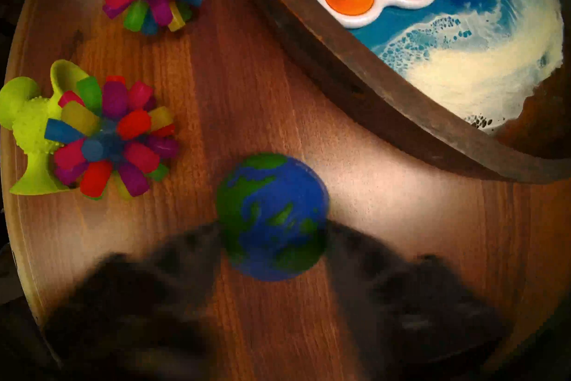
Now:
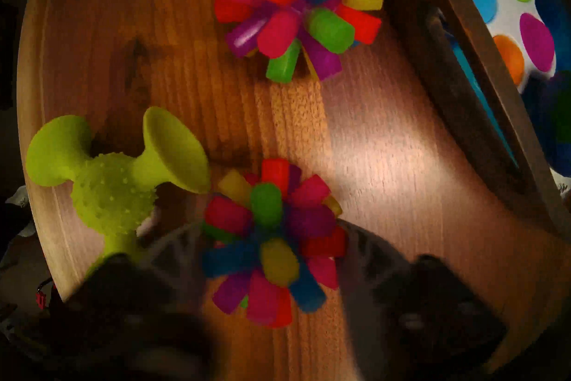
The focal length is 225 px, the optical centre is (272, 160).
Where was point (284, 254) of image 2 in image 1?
[81, 114]
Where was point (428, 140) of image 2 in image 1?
[280, 79]
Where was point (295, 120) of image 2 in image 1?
[169, 69]
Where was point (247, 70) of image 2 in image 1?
[139, 39]
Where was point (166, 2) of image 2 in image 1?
[100, 2]
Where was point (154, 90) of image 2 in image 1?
[82, 60]
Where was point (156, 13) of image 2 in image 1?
[93, 10]
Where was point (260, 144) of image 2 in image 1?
hidden
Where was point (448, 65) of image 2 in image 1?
[265, 1]
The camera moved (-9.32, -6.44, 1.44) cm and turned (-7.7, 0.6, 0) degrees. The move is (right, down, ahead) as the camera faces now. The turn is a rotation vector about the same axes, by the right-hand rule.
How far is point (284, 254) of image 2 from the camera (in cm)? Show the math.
Match in image 1: (81, 114)
Lens distortion: too large to triangulate
Estimated depth ≈ 7.3 cm
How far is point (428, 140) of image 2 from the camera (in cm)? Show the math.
Match in image 1: (280, 79)
Lens distortion: too large to triangulate
Estimated depth ≈ 13.1 cm
